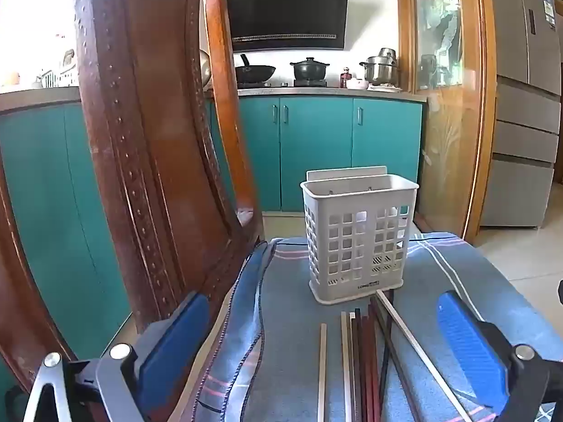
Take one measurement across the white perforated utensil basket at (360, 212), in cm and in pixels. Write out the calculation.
Physical size ≈ 18.7 cm
Opposite edges: (358, 168), (367, 295)
Size in the image = √((367 - 358)² + (295 - 168)²) = 127 px
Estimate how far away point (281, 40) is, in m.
1.689
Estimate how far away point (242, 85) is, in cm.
160.9
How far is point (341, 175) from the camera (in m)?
0.399
